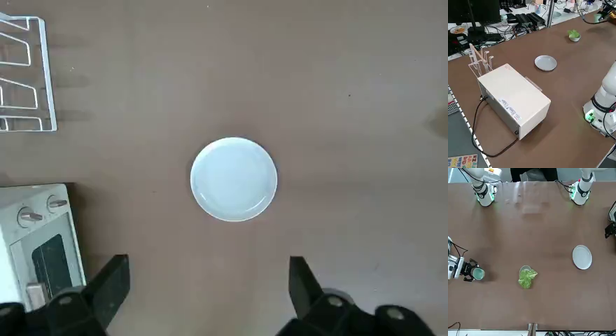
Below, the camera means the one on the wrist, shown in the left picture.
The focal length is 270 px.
From the end effector fingertips to the plate at [235, 178] it is 436 millimetres.
